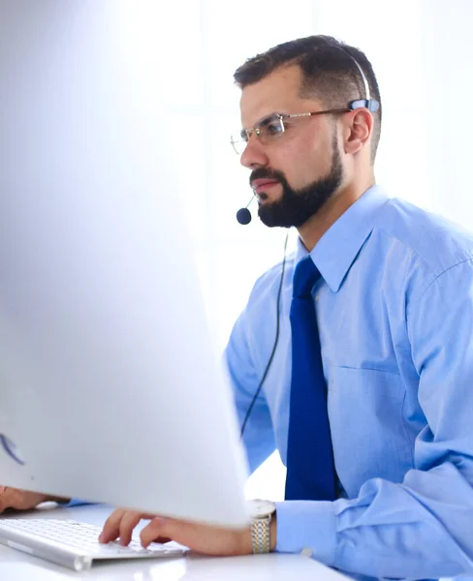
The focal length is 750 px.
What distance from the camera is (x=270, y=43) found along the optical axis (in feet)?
8.54

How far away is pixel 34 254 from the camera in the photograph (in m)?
0.55

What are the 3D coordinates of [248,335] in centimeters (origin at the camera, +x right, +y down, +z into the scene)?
(3, 10, 160)

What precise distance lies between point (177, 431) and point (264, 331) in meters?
1.04

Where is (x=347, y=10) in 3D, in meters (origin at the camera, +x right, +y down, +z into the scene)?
(0.39, -0.98, 2.60)

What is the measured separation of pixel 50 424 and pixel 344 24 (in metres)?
2.27

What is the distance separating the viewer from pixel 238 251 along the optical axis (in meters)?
2.60

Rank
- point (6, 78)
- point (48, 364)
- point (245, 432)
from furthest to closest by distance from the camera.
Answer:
point (245, 432) > point (48, 364) > point (6, 78)

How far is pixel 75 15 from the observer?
1.53 feet

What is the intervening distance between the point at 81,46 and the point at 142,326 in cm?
18

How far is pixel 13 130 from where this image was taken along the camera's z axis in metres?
0.49

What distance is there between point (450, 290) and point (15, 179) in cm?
79

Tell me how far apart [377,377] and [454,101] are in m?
1.66

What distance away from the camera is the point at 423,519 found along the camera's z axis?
938 mm

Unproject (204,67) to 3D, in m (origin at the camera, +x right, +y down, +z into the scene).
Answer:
(-0.11, -0.78, 2.62)

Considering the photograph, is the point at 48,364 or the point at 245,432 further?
the point at 245,432

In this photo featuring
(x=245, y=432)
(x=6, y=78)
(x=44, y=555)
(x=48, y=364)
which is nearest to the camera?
(x=6, y=78)

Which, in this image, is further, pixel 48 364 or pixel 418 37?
pixel 418 37

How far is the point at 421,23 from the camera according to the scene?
2607 mm

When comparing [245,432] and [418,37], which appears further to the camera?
[418,37]

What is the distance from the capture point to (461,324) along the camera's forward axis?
1098mm

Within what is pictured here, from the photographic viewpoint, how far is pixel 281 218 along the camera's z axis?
1514 millimetres

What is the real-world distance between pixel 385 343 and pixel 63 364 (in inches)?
29.6
